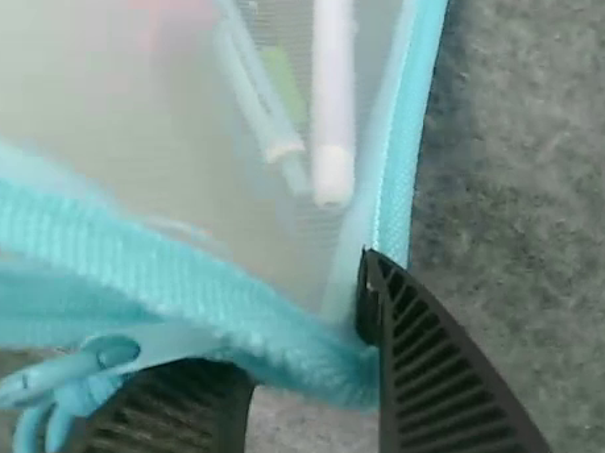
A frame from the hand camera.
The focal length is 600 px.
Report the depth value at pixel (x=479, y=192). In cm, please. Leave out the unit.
20.9
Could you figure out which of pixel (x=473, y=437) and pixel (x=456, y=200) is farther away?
pixel (x=456, y=200)
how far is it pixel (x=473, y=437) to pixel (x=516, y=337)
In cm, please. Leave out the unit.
12.6
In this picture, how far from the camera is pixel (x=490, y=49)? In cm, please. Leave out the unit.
21.5
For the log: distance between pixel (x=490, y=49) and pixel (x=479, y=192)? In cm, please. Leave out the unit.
5.4
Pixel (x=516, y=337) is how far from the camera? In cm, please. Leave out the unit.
20.3
